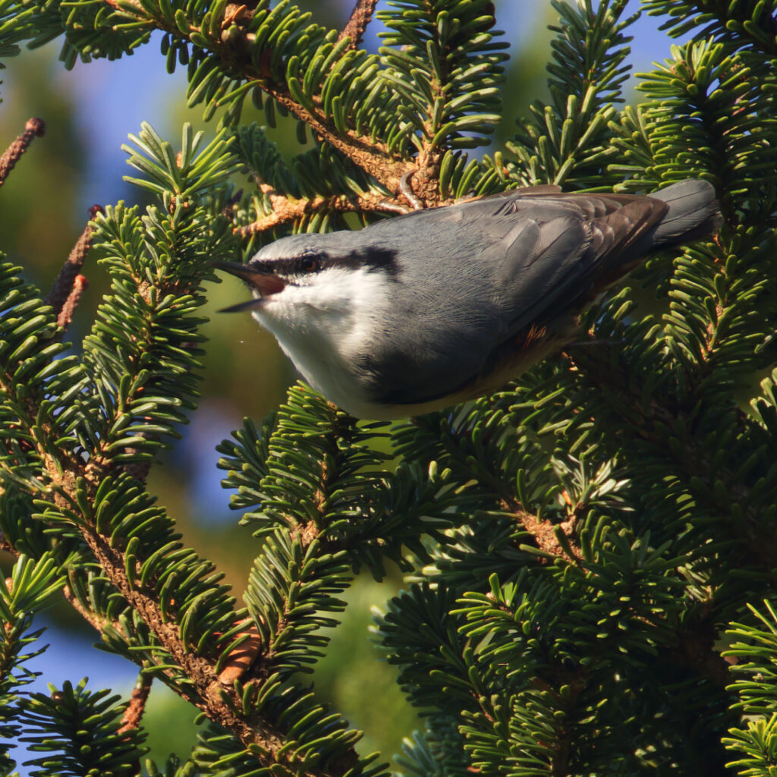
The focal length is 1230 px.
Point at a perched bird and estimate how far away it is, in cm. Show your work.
Position in the image: (455, 289)
Opposite edges: (281, 340), (715, 215)
Apparent size = √((715 − 281)² + (340 − 215)²) = 452 px
Actual size ≈ 11.6 cm
Depth = focal length × actual size / apparent size = 1230 × 11.6 / 452 = 31.6 cm
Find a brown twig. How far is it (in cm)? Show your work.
Position in the image: (310, 206)
Opposite edges: (235, 227), (405, 208)
Apparent size = √((405 − 235)² + (227 − 208)²) = 171 px
Actual size ≈ 4.3 cm
Depth = focal length × actual size / apparent size = 1230 × 4.3 / 171 = 30.9 cm
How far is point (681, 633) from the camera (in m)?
0.256
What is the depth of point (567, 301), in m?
0.328
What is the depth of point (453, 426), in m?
0.286
